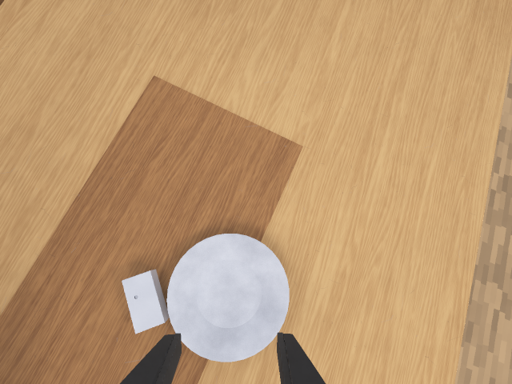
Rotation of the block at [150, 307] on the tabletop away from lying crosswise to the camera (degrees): 71°
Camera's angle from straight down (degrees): 14°
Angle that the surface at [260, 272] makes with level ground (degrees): 26°
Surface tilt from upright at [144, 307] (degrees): 90°
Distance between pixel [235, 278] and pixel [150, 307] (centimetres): 11.0 cm
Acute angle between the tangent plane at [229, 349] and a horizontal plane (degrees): 31°
